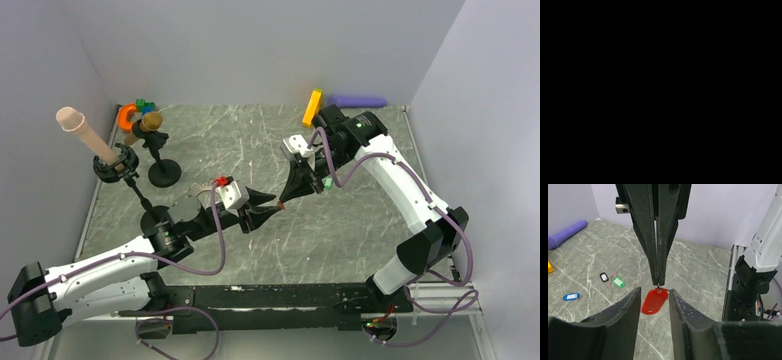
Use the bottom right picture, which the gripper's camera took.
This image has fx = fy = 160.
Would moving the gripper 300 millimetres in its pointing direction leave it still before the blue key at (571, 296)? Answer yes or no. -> No
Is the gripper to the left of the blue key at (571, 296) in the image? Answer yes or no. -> No
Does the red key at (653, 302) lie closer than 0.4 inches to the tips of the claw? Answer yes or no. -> No
